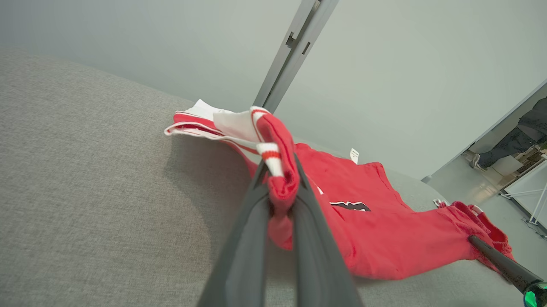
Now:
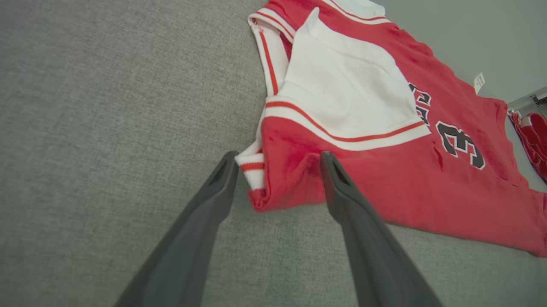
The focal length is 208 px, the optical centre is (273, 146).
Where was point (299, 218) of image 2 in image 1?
out of view
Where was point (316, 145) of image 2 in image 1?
out of view
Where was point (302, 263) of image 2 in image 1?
out of view
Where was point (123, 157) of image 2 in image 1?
out of view
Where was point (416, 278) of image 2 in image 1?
on the gripper
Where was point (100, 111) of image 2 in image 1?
out of view
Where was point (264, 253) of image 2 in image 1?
out of view
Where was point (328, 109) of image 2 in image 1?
out of view
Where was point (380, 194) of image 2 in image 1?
out of view
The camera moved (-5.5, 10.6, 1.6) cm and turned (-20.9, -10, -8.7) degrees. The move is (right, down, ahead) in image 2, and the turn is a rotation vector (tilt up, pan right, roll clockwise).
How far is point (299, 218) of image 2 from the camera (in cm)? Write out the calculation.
In image 1: out of view, so can't triangulate
Depth by eye ≈ 13.0 cm
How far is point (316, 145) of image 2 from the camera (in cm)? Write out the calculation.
In image 1: out of view, so can't triangulate
Depth by eye ≈ 12.2 cm
